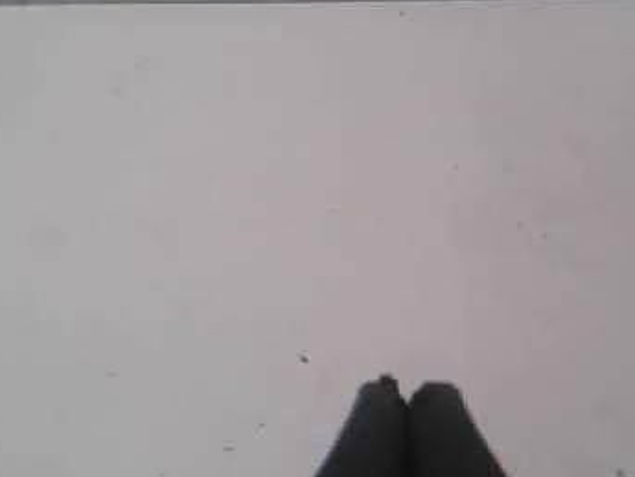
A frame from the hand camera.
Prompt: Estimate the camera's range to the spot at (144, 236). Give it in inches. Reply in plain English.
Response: The camera is separated from the spot at (144, 236) by 17.7 in.

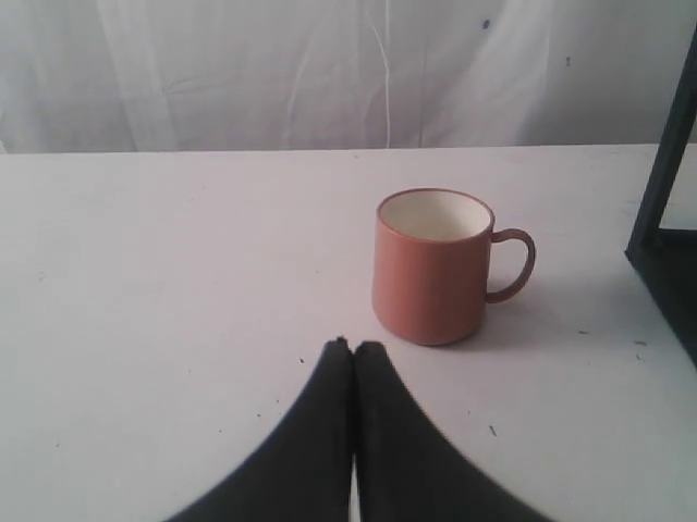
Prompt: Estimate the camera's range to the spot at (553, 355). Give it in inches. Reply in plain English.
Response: The camera is separated from the spot at (553, 355) by 14.9 in.

